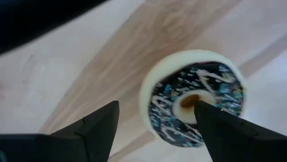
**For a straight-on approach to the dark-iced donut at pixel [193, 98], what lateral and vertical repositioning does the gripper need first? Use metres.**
right: 0.025m, up: 0.010m

